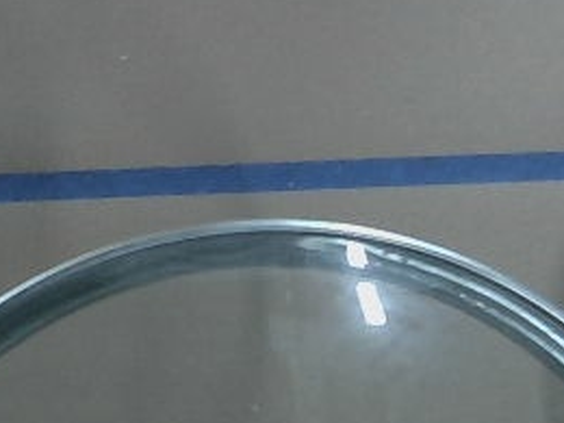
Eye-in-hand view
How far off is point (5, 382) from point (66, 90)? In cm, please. 14 centimetres
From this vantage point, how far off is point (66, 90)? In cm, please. 34 centimetres
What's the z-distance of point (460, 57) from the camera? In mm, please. 346 millimetres
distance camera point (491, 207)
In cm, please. 34 centimetres
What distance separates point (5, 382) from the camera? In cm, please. 23 centimetres
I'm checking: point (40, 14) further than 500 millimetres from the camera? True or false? false
